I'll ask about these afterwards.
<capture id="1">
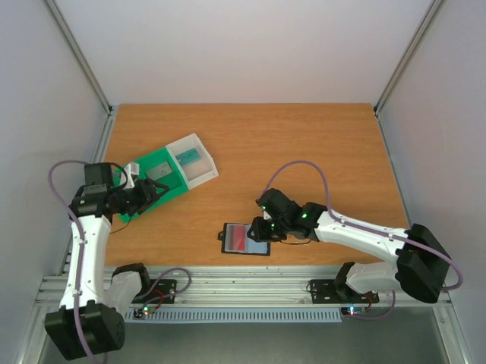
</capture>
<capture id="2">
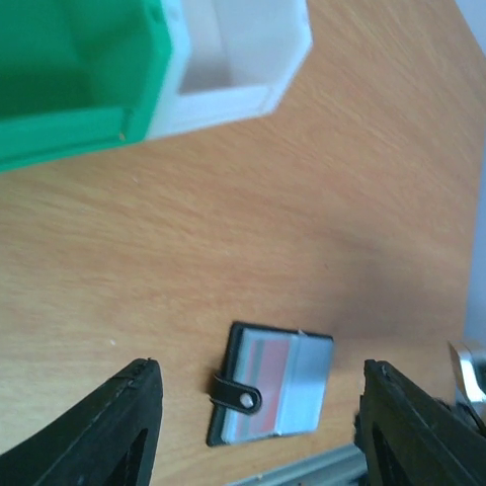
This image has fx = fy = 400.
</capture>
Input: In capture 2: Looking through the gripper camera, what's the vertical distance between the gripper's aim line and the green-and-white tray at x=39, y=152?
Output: 2.6 cm up
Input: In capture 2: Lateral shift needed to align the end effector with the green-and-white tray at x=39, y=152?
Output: 11.0 cm left
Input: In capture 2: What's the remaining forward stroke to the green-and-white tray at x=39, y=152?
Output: 12.1 cm
